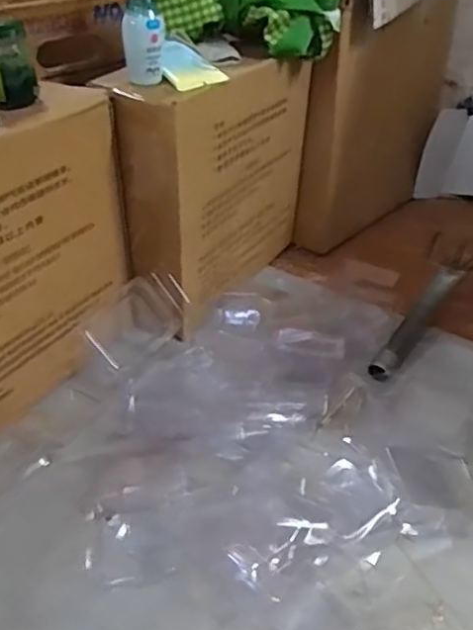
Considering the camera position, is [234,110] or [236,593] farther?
[234,110]

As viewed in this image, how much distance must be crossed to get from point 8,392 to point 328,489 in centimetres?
31.6

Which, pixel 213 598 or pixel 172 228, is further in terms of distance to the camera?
pixel 172 228

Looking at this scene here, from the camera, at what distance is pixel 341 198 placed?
89.2 cm

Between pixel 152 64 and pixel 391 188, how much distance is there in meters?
0.538

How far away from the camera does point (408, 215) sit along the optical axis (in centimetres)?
103.4

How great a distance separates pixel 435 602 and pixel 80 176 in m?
0.470

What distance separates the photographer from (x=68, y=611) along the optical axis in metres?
0.460

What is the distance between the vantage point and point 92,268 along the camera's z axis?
0.640 meters

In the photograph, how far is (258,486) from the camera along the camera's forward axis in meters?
0.550

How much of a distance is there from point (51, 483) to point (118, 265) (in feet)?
0.794

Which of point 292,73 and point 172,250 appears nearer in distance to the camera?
point 172,250

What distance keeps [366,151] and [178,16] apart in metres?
0.339

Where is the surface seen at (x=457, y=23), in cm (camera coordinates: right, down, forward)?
(34.6, -45.9, 100.1)

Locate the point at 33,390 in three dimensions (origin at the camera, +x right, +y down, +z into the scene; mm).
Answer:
(-208, 77, 626)

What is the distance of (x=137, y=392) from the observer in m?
0.646

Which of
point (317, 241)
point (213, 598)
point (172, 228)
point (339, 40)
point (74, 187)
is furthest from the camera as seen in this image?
point (317, 241)

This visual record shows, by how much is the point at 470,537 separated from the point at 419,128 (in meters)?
0.682

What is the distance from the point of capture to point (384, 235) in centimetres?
97.7

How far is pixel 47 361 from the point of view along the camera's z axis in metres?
0.631

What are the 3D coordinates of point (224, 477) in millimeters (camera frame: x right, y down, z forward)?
(-12, 146, 558)

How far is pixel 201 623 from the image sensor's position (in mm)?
456

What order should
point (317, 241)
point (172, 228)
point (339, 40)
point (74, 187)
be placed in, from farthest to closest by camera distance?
point (317, 241) > point (339, 40) > point (172, 228) > point (74, 187)
